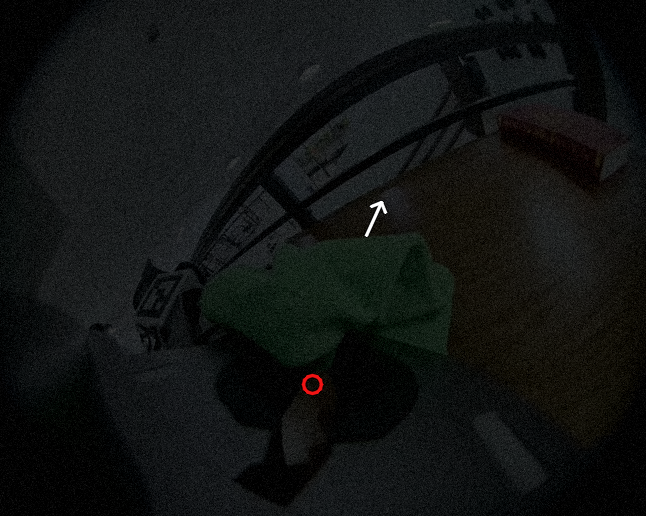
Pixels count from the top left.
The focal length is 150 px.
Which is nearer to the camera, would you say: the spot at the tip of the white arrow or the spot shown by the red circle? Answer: spot shown by the red circle
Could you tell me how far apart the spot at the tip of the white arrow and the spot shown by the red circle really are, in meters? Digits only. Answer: 0.354
